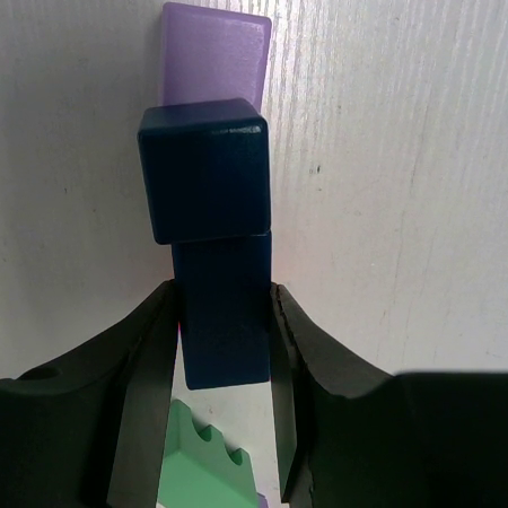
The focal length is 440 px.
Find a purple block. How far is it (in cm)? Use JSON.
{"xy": [215, 47], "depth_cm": 11.9}
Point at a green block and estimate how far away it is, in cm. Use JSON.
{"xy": [202, 476], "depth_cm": 19.4}
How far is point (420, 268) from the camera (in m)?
0.199
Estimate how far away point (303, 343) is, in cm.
9.3
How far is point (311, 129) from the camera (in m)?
0.164
